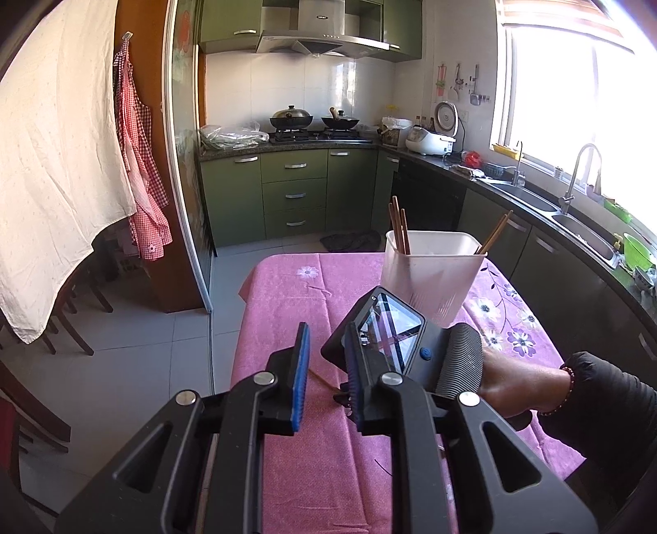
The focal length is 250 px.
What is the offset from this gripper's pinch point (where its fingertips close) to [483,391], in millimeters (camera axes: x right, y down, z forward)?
(134, 70, 36)

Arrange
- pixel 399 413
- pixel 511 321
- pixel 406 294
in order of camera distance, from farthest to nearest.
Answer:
pixel 511 321 > pixel 406 294 > pixel 399 413

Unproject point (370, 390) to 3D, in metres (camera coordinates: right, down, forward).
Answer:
(0.015, 0.041, 0.078)

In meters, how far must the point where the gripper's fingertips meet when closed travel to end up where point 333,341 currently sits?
0.060

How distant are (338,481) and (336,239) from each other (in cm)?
190.7

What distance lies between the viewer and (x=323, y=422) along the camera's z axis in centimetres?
27.2

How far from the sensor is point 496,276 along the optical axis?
1.724ft

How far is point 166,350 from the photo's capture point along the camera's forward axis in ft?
3.623

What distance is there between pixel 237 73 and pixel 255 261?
1570 mm

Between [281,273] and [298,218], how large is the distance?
4.648 ft

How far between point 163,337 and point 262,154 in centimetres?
128.4

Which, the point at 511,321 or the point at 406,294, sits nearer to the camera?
the point at 406,294

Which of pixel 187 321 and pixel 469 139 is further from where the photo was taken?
pixel 469 139

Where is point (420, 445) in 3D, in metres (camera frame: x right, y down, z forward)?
(0.024, 0.045, 0.050)

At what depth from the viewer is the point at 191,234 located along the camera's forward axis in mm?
1088

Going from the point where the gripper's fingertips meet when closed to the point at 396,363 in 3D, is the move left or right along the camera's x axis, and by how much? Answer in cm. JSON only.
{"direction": "right", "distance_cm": 5.4}

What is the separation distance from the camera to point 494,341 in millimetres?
367

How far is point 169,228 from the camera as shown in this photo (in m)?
1.009

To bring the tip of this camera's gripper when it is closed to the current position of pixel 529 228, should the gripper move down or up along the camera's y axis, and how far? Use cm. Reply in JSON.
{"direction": "up", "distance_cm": 19.8}

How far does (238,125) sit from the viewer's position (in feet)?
5.736

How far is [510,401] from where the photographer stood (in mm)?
153

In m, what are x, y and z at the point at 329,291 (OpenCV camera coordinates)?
(0.006, 0.042, 0.475)

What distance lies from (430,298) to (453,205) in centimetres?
102.4

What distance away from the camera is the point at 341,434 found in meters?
0.258

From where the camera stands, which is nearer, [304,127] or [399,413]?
[399,413]

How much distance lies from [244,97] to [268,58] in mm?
413

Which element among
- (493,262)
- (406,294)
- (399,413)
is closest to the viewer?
(399,413)
